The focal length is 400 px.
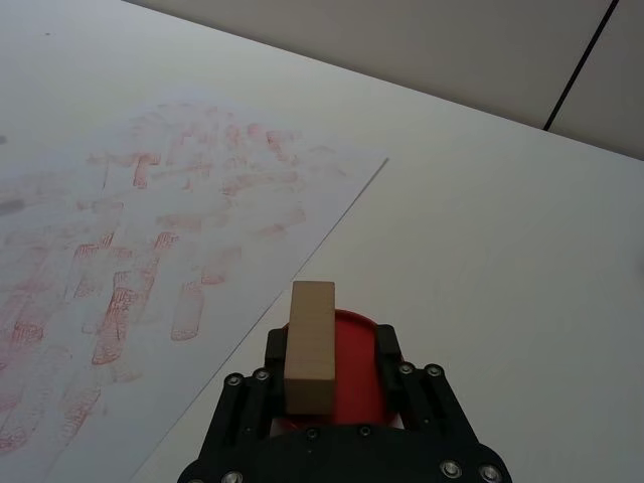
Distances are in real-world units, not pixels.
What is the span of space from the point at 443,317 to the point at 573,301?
0.086 meters

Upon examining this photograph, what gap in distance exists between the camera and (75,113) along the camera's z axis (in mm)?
319

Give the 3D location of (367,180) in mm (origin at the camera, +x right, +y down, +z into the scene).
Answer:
(36, -46, 299)

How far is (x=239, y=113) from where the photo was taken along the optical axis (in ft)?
1.133

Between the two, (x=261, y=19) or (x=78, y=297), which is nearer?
(x=78, y=297)

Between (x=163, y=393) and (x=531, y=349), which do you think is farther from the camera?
(x=531, y=349)

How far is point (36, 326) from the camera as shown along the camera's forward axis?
0.186m

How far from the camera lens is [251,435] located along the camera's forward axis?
0.119 metres

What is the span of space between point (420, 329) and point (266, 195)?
0.445 ft

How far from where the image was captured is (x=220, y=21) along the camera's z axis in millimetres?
477

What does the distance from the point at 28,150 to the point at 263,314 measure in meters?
0.216

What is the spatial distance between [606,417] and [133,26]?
55.9cm

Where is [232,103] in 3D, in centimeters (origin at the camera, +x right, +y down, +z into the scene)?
(-7.9, -12.5, 35.6)

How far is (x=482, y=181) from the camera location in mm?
310

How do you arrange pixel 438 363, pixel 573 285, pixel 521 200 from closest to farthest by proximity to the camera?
pixel 438 363 → pixel 573 285 → pixel 521 200

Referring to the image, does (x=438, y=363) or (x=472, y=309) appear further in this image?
(x=472, y=309)

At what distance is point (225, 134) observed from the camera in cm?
32.1

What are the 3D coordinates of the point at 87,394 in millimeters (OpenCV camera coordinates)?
(-100, 66, 168)

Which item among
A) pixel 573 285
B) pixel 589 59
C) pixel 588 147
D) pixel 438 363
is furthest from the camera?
pixel 588 147

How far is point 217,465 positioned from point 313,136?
0.275 metres

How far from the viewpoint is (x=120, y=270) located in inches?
8.48

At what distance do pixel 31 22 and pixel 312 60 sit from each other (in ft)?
1.036

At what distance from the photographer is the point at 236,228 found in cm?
25.0
